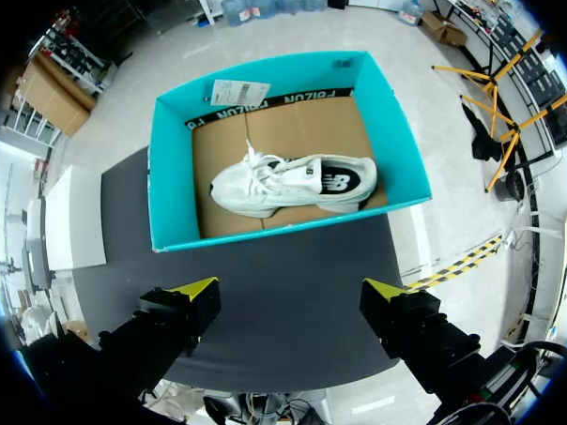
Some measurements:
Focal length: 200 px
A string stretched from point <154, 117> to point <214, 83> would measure 125 mm.
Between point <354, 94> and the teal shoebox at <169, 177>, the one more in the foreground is the teal shoebox at <169, 177>.
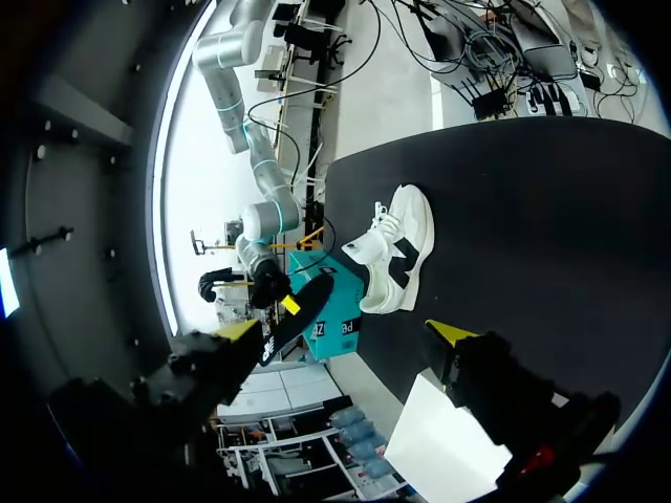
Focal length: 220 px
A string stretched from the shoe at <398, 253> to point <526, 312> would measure 271 mm.
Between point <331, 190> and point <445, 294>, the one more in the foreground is point <445, 294>.
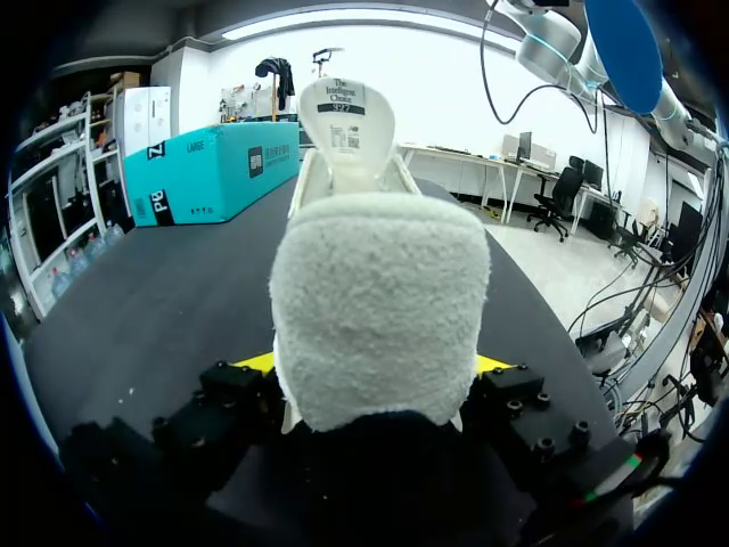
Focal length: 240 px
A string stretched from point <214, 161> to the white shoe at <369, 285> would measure 353 mm.
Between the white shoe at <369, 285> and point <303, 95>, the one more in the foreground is the white shoe at <369, 285>.
